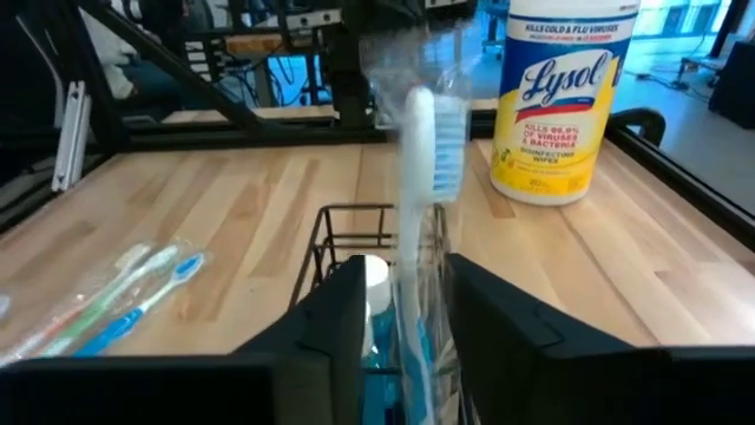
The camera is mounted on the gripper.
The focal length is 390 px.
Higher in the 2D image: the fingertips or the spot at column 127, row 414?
the fingertips

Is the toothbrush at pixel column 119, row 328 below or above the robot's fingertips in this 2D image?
below

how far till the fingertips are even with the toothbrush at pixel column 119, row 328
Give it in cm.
approximately 14.0cm

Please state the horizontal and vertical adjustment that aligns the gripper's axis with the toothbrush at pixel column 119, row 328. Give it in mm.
left by 201mm, down by 128mm

